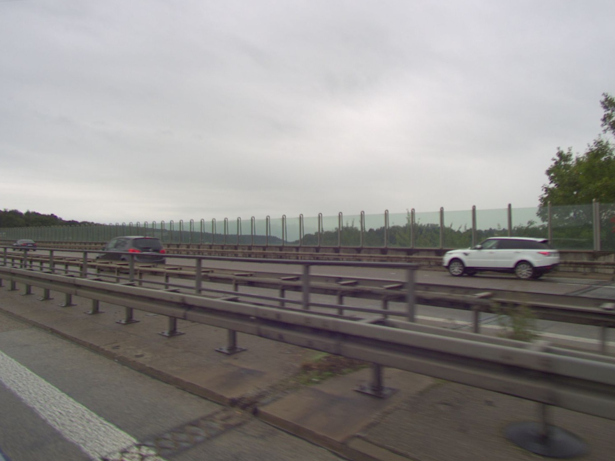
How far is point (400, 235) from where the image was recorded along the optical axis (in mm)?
34598

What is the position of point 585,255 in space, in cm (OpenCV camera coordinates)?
(1072, 94, 1643)

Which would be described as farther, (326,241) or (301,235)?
(326,241)

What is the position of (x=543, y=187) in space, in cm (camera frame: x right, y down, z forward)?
(1380, -244, 2489)

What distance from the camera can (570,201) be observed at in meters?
23.8

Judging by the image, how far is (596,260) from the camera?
16207mm

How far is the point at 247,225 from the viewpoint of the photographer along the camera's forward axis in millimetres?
38984

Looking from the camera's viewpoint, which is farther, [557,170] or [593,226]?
[557,170]

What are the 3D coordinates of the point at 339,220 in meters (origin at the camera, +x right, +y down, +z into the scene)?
(2.33, -0.73, 31.62)

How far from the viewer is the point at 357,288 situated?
14186 millimetres

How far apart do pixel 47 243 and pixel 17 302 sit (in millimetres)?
77552

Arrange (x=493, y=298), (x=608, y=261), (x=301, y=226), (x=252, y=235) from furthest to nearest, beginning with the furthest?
(x=252, y=235) → (x=301, y=226) → (x=608, y=261) → (x=493, y=298)

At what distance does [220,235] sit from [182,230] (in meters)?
7.54

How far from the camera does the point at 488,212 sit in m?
24.2

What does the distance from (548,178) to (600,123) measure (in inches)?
475

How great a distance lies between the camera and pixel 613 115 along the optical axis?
3856 centimetres

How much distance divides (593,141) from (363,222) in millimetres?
14458

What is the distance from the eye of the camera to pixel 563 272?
1685 centimetres

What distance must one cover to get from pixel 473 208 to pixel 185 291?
18.3 meters

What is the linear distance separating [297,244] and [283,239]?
1.89 m

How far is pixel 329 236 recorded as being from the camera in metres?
38.2

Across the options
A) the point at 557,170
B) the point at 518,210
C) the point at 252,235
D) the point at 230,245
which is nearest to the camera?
the point at 518,210

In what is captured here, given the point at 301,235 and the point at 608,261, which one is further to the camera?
the point at 301,235
